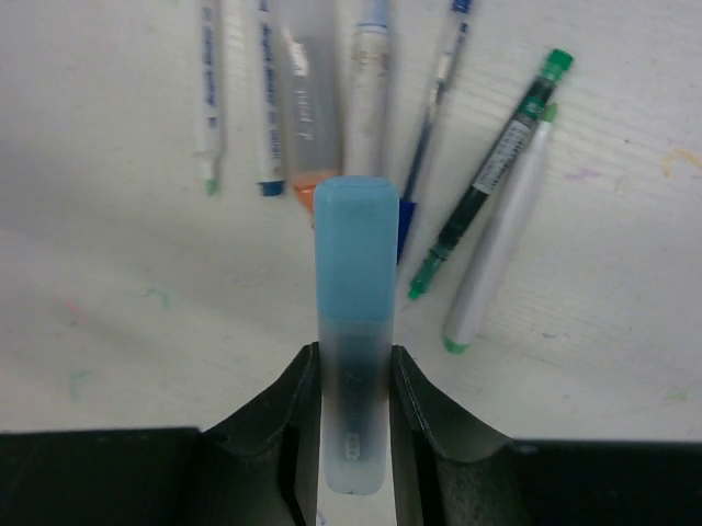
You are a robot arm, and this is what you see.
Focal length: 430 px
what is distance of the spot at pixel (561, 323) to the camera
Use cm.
19.2 centimeters
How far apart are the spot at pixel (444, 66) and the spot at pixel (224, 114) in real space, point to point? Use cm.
10.2 centimeters
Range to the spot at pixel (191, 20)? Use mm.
193 millimeters
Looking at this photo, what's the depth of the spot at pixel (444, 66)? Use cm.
17.2 centimeters
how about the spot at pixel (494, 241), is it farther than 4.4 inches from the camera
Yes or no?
yes
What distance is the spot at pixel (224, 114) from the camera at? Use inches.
7.9 inches
